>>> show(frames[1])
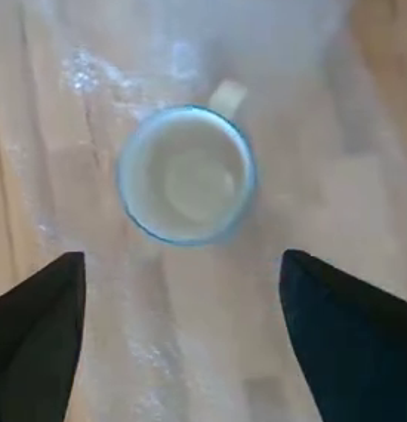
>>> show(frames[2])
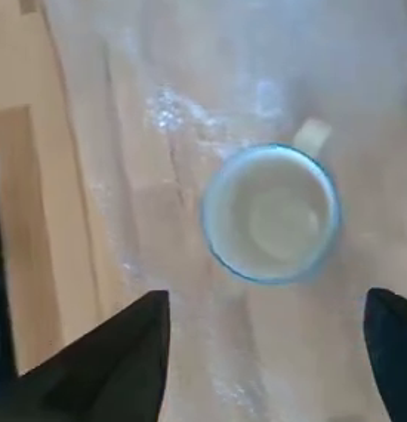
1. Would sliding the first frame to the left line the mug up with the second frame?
No.
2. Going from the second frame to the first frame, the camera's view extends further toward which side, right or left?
Right.
